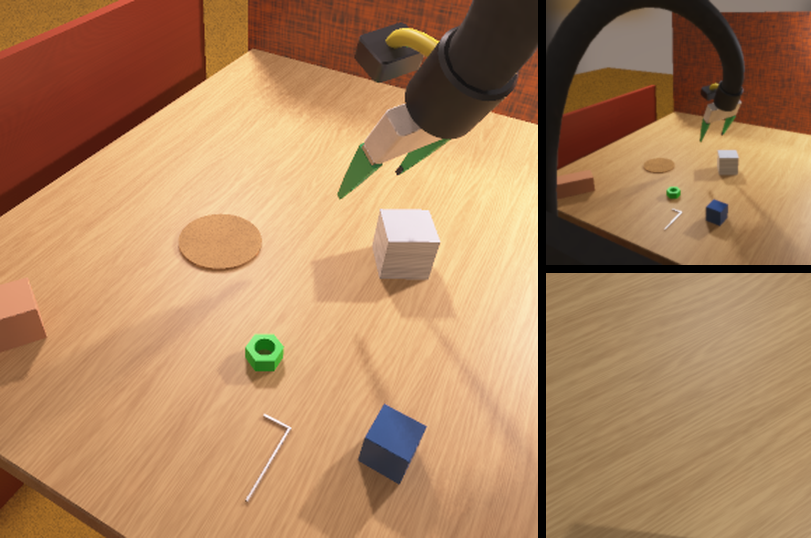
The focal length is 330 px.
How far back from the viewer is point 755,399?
255 millimetres

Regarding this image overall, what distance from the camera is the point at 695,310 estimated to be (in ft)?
0.93

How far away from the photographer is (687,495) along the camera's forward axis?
222 millimetres

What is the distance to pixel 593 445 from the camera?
0.756ft

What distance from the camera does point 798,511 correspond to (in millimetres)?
225
